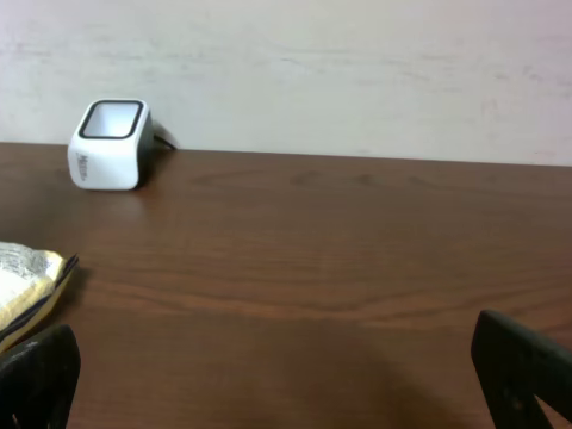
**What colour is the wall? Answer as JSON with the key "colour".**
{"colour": "white"}

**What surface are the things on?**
A dark brown wooden table

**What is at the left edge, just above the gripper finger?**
A shiny gold and silver wrapper or bag

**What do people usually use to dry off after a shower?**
A towel

**What is the depth value of the surface at (479, 18)?**
49.4 centimetres

